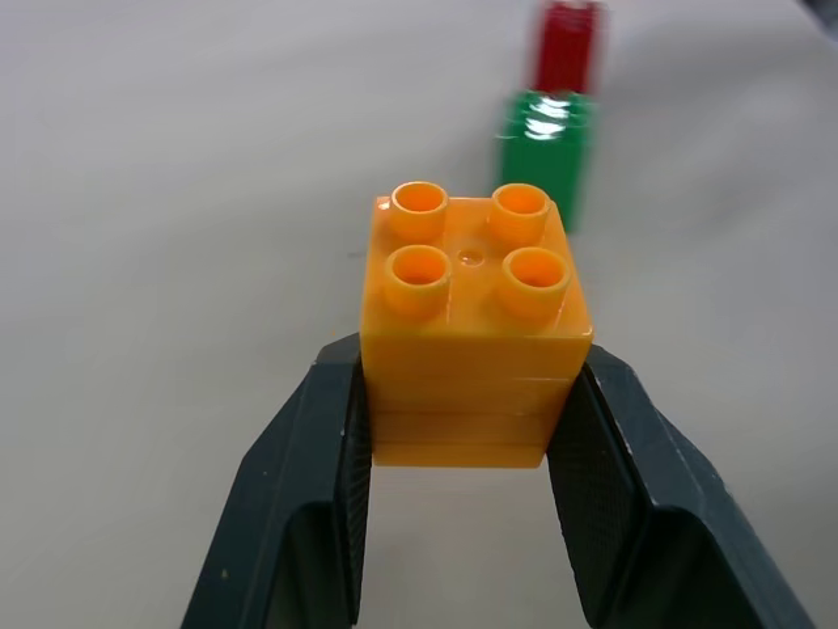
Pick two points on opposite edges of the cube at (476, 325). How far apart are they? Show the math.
Physical size ≈ 3.3 cm
Opposite edges: (362, 324), (591, 327)
Apparent size = sqrt((591 - 362)^2 + (327 - 324)^2) = 229 px
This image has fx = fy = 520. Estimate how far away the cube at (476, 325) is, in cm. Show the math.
Distance = focal length * physical size / apparent size = 520 * 3.3 / 229 = 7.5 cm
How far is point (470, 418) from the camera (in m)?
0.09
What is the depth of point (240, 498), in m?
0.06
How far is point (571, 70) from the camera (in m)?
0.24
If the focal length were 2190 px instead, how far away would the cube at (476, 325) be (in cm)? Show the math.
Distance = focal length * physical size / apparent size = 2190 * 3.3 / 229 = 31.6 cm
